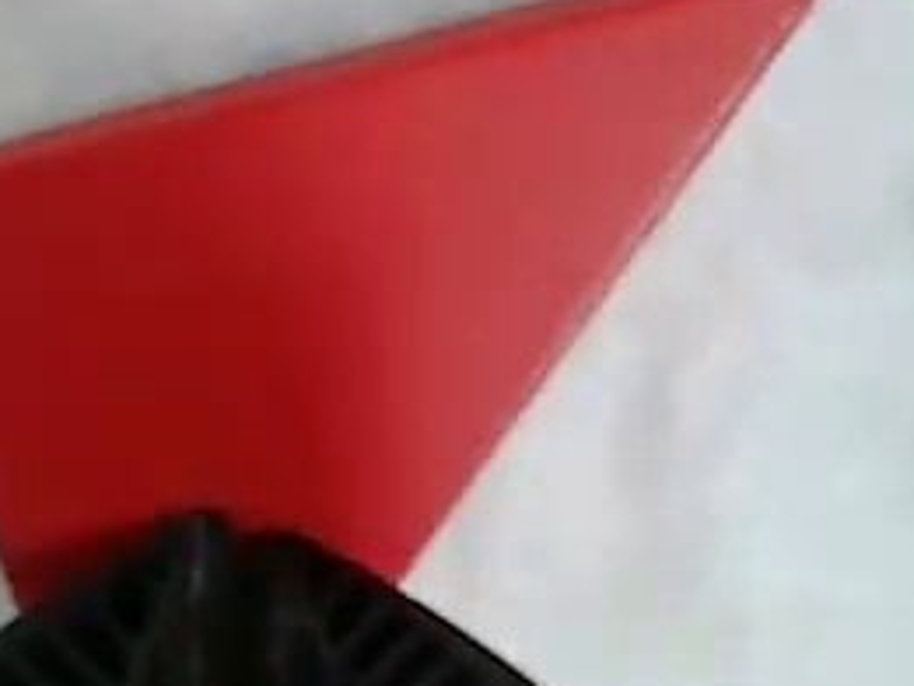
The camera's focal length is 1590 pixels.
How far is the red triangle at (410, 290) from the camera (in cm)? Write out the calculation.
Real size ≈ 3.9 cm
Opposite edges: (350, 58), (462, 488)
Apparent size = √((462 − 350)² + (488 − 58)²) = 444 px
Depth = focal length × real size / apparent size = 1590 × 3.9 / 444 = 14.0 cm
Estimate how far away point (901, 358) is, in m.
0.14
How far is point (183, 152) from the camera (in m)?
0.13
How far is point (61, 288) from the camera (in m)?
0.14
